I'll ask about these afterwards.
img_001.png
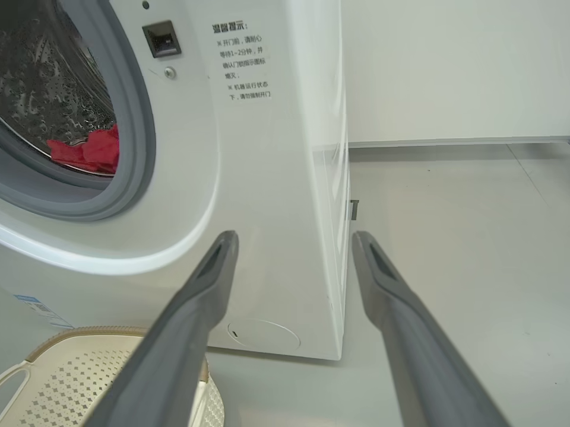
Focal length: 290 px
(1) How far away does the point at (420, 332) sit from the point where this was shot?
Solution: Around 6.7cm
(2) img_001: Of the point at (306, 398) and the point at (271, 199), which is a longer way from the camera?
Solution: The point at (306, 398)
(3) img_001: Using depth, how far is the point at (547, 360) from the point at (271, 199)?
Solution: Around 45.9cm
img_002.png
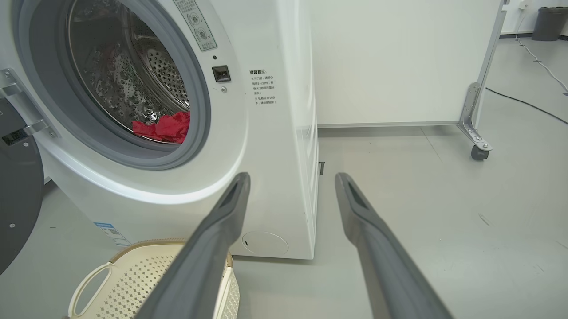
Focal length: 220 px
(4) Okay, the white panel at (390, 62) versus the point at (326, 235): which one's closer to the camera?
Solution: The point at (326, 235)
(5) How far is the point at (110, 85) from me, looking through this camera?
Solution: Around 58.0cm
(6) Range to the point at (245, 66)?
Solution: Around 26.4cm
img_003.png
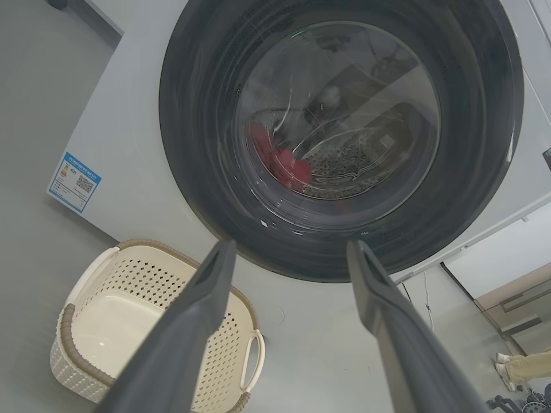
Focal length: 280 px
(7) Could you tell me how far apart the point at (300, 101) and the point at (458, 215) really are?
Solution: Around 29.0cm
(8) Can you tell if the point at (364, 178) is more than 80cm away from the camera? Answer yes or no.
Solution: No
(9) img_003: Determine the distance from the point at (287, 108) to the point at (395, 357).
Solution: Around 41.8cm
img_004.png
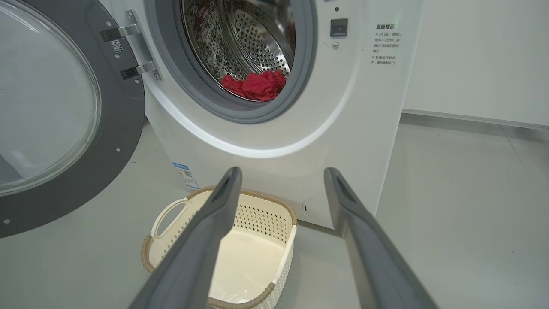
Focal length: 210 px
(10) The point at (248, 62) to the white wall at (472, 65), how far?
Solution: Around 72.4cm
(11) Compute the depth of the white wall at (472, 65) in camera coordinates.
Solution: Around 64.2cm
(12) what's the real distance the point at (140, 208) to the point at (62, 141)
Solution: Around 40.8cm
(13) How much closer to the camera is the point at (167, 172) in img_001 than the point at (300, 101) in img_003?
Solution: 15.5cm
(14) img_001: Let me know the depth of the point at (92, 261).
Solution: Around 37.5cm
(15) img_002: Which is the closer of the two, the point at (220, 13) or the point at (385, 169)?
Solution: The point at (220, 13)
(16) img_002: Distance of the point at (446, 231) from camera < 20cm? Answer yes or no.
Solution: No
